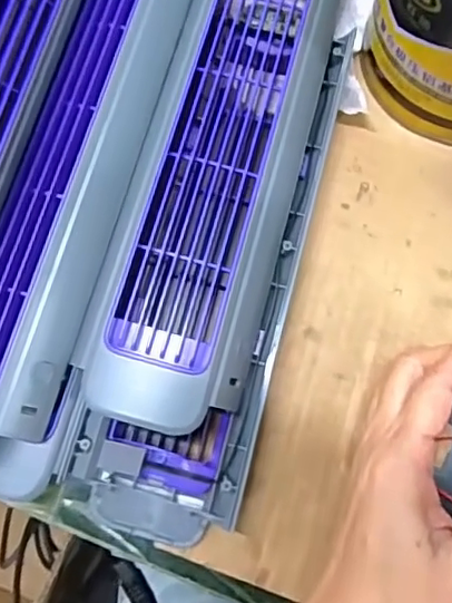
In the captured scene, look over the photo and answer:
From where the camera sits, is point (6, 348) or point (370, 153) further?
point (370, 153)

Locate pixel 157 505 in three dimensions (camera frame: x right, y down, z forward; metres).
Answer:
(-0.033, 0.097, 0.329)

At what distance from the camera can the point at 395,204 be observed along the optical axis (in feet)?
1.15

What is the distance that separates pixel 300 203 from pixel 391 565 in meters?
0.17

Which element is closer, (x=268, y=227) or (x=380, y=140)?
(x=268, y=227)

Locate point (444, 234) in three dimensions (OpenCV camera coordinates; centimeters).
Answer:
(12.2, -3.8, 34.6)

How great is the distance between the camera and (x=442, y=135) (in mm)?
345

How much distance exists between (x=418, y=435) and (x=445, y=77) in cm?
17.2

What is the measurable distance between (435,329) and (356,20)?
19.0 centimetres

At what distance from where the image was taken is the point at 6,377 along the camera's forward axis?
0.30 metres

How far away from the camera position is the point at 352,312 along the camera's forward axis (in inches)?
13.56

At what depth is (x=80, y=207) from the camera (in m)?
0.31

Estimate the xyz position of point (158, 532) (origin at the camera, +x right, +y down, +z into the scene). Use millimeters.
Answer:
(-32, 109, 329)

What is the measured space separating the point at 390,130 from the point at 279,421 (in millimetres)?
175

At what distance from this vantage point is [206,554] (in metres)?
0.33

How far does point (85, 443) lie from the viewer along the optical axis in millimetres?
316

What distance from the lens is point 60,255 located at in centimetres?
30.7

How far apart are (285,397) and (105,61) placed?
200 mm

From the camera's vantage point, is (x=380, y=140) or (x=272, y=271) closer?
(x=272, y=271)

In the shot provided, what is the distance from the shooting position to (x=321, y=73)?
33.2cm

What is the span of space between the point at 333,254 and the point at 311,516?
0.13 meters
